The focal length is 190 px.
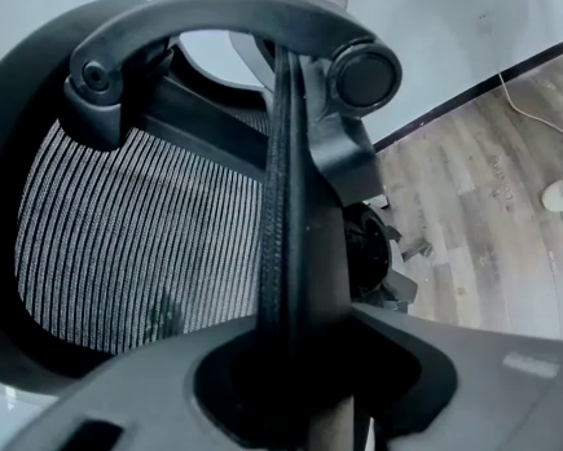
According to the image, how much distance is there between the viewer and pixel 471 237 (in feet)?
2.087

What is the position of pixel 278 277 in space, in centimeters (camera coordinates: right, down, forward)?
(-0.1, 2.1, 7.7)

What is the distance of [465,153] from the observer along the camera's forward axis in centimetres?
68.4

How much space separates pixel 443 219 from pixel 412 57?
0.785m

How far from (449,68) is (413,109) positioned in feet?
0.986

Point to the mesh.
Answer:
(140, 232)

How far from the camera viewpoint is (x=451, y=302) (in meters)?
0.669

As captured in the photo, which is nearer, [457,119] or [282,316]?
[282,316]

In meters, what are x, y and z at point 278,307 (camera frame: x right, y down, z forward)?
(-0.002, 0.033, 0.076)

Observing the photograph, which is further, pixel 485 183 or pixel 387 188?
pixel 387 188

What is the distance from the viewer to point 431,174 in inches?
32.91

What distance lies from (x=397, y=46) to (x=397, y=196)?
2.538ft

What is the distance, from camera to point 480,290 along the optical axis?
0.567 meters

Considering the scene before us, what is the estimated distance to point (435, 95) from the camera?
0.699 m

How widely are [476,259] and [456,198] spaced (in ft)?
1.015

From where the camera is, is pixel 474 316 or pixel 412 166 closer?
pixel 474 316

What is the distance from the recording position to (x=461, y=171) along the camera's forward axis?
0.701 metres

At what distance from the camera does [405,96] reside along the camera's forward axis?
76.3 centimetres
